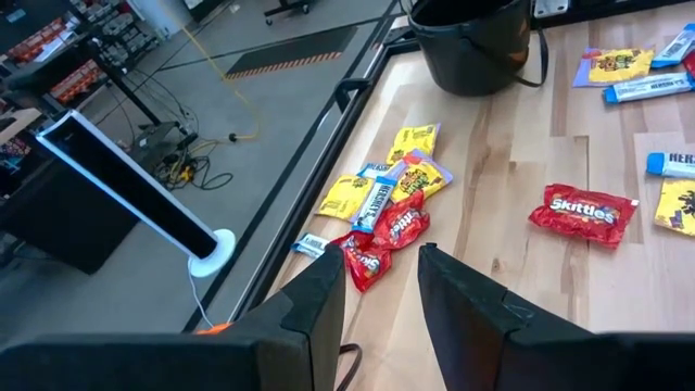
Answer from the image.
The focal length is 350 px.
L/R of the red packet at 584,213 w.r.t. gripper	Right.
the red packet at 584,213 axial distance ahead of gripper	24 cm.
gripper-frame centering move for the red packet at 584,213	Right 23 cm, then down 8 cm.
